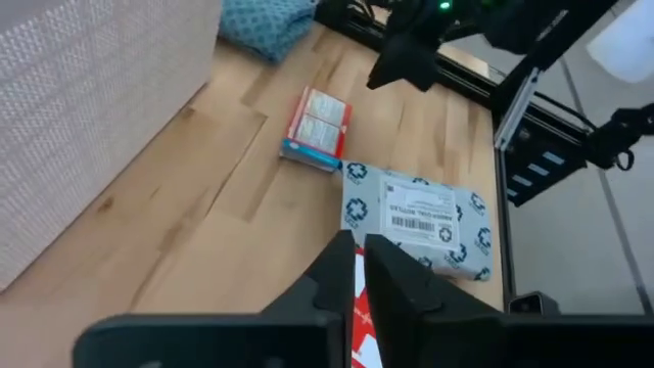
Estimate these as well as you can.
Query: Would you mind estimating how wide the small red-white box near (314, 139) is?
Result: About 7.4cm.
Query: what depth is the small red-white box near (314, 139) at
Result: About 42.8cm.
